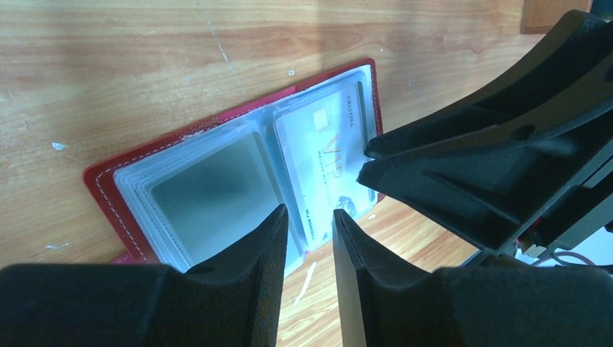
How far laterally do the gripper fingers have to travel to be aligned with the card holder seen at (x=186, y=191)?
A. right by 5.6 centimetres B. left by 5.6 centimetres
B
